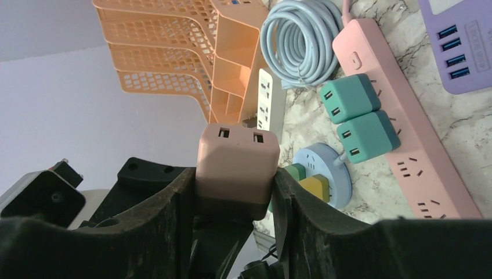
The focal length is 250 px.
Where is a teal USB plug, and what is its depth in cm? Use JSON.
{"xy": [349, 97], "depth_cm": 23.8}
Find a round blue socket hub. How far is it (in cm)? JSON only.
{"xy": [317, 157], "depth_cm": 36.9}
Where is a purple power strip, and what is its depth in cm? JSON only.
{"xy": [458, 27], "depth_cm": 17.4}
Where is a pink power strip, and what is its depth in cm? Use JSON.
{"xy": [436, 194], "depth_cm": 22.2}
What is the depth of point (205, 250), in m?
0.144
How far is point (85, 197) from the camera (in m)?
0.202
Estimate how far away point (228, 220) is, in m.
0.134
